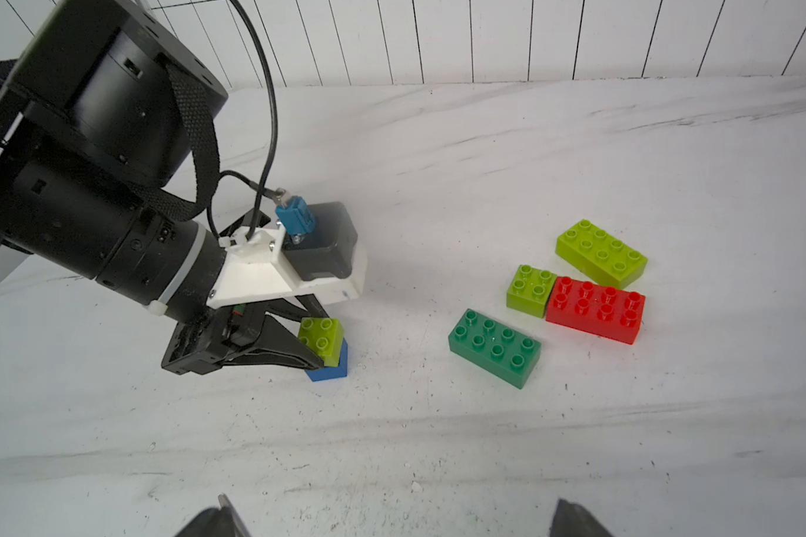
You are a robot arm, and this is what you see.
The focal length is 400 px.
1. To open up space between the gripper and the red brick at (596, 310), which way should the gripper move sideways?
left
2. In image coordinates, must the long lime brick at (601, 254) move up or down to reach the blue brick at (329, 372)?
down
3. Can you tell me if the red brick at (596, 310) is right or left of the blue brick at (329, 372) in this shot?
right
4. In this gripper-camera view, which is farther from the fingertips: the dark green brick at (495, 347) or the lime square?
lime square
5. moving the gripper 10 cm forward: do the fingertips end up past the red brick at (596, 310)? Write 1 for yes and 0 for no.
0
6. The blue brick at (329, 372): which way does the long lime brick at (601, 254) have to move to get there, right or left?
left
